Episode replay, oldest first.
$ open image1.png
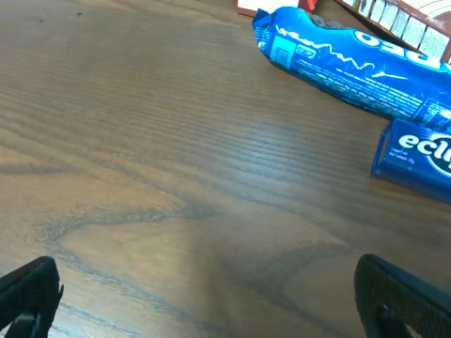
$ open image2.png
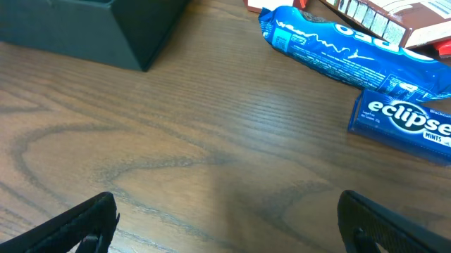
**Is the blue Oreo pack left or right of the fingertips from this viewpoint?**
right

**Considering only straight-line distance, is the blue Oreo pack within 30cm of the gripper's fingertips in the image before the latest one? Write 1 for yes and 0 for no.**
1

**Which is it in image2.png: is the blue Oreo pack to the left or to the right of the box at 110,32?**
right

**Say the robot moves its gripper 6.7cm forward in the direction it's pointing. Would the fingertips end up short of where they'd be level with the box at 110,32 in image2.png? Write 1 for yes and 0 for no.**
1

